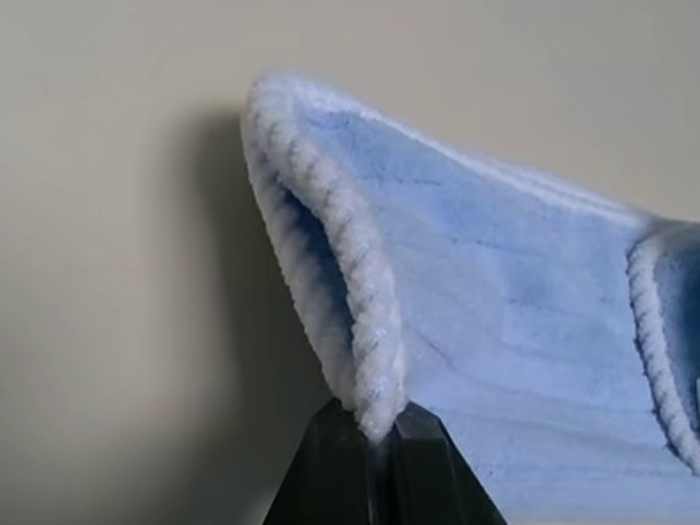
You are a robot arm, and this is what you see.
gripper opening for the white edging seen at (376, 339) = 0.018 meters
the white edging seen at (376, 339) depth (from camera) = 0.111 meters
